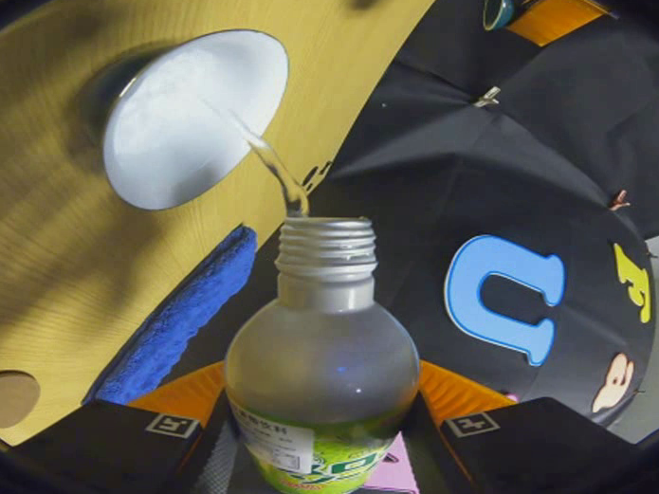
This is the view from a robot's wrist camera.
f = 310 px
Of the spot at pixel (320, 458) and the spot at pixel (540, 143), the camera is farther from the spot at pixel (540, 143).
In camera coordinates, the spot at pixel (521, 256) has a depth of 63.8 centimetres.
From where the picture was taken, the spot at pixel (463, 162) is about 72.5 centimetres away.
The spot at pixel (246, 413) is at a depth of 8.6 centimetres.
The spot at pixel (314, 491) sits 9.7 centimetres from the camera.
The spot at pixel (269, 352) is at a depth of 8.6 centimetres.
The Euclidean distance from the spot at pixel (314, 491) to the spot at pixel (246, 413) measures 6.5 centimetres.
